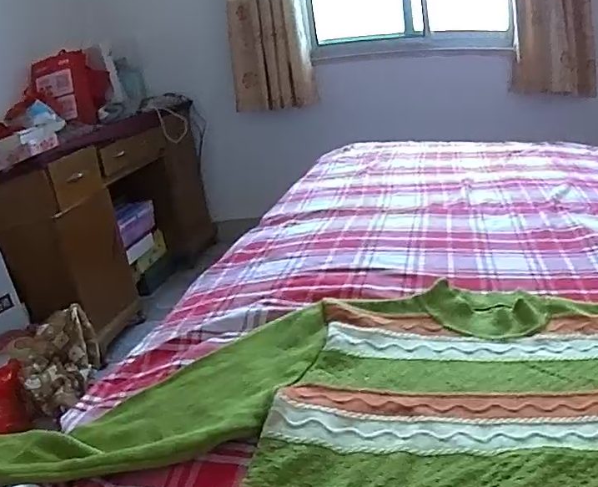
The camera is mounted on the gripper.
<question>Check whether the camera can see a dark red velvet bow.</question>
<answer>No.</answer>
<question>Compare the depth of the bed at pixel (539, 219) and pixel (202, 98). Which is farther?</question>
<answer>Pixel (202, 98).</answer>
